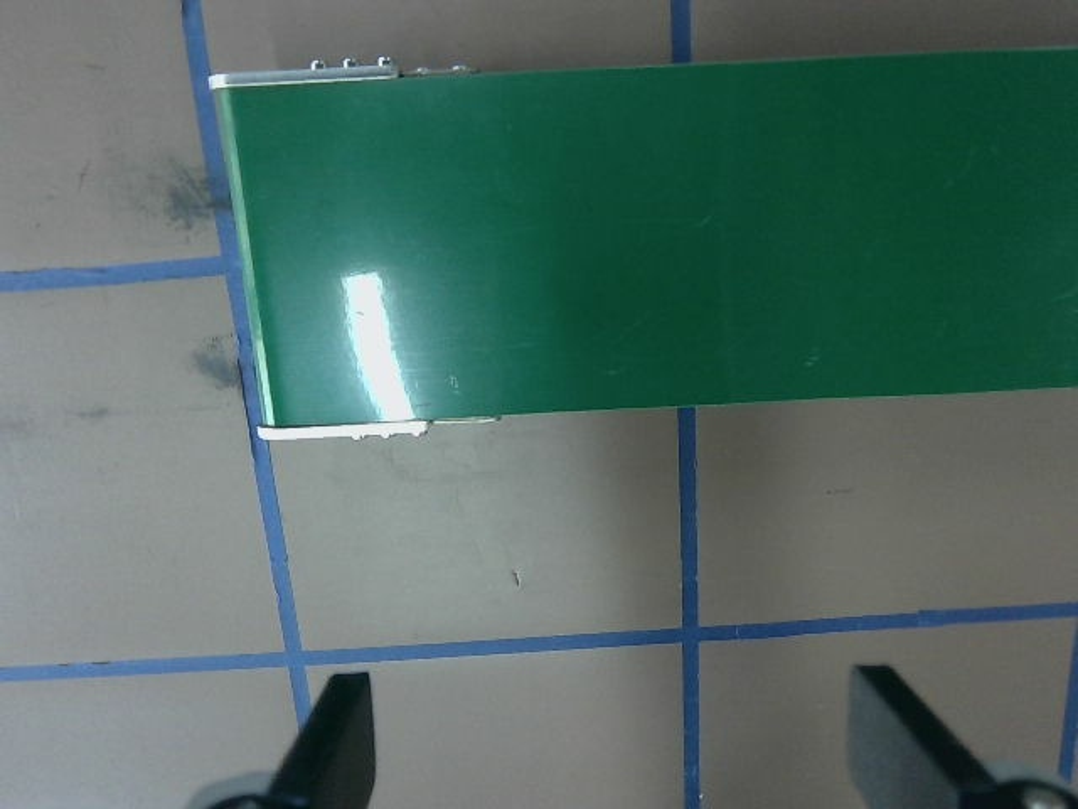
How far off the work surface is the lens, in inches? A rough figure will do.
17 inches
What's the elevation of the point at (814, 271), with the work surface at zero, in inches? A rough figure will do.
3 inches
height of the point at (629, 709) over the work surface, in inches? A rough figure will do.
0 inches
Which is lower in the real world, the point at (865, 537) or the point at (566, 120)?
The point at (865, 537)
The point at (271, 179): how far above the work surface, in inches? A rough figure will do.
3 inches
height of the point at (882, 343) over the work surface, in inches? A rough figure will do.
3 inches
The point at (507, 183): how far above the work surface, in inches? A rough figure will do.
3 inches
